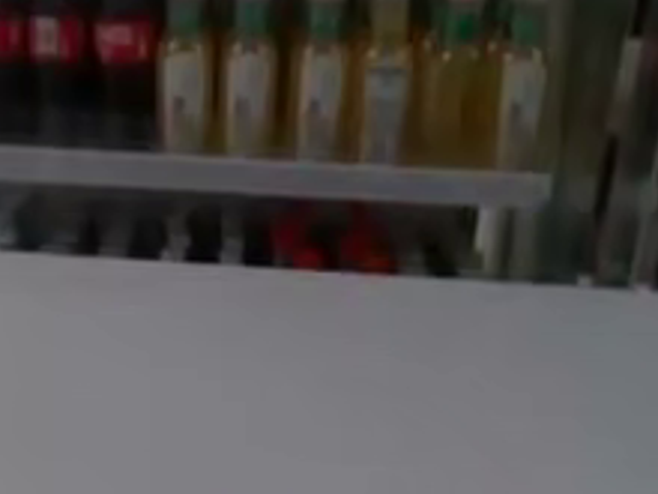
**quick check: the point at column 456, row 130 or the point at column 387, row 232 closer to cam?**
point at column 456, row 130

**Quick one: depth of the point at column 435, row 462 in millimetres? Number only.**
411

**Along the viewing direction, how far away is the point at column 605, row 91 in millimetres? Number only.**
1034

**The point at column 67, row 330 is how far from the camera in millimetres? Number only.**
482

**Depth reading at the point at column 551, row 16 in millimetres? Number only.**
1128

